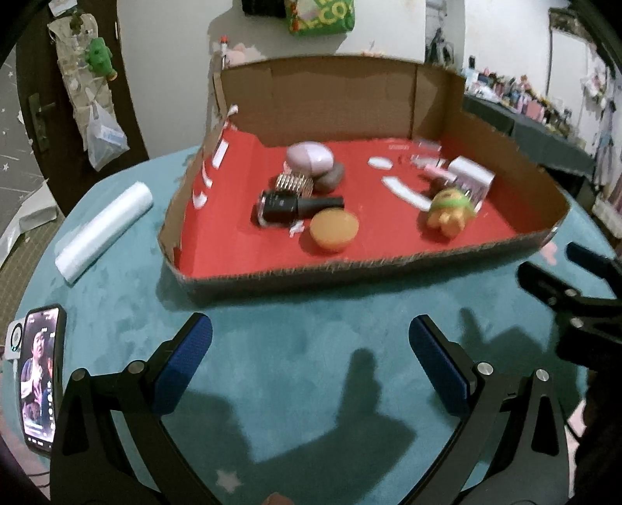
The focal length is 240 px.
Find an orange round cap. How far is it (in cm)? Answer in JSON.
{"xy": [333, 230], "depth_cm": 18.0}
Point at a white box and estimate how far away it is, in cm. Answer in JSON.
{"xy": [470, 176], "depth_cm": 22.9}
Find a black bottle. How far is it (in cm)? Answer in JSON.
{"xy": [295, 206], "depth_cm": 20.1}
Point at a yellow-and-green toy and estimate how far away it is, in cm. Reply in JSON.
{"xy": [451, 211], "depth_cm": 17.5}
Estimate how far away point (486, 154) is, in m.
0.25
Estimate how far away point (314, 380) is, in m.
0.12
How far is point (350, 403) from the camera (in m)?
0.11
